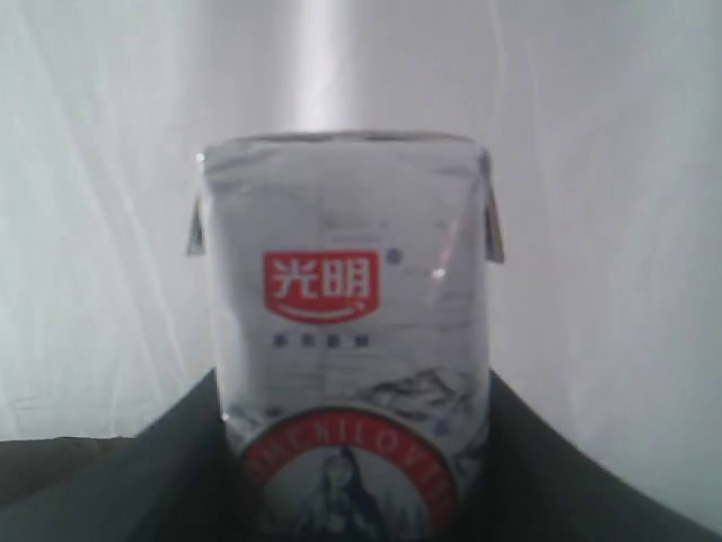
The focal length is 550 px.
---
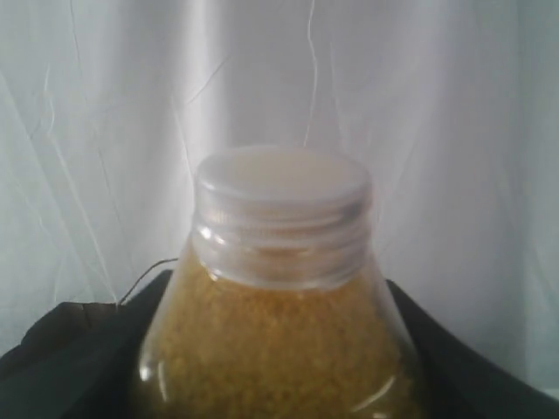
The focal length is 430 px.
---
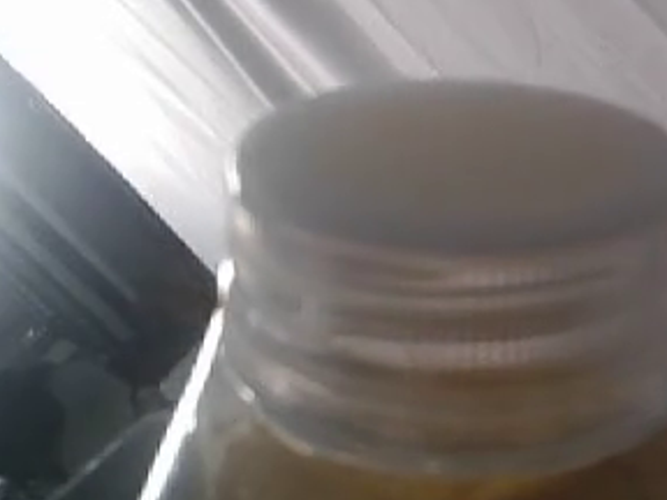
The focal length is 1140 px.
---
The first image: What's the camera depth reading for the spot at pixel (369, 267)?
76 millimetres.
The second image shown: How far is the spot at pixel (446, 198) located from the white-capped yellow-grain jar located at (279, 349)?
568 millimetres.
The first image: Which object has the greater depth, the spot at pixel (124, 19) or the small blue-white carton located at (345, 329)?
The spot at pixel (124, 19).
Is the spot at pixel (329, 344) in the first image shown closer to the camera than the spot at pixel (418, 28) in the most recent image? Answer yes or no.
Yes.
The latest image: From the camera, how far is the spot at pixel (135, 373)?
3597 millimetres.
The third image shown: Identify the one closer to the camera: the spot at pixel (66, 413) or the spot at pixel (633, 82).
The spot at pixel (633, 82).
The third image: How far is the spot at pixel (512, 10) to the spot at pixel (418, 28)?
135 millimetres.
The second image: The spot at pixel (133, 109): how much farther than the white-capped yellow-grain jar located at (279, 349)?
578 millimetres.
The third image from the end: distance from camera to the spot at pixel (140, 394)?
674 millimetres.
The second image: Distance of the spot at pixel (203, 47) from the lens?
593 millimetres.
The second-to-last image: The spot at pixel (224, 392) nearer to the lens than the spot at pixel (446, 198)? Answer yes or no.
Yes.
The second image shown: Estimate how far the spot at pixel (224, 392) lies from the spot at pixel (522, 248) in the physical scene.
643 millimetres.
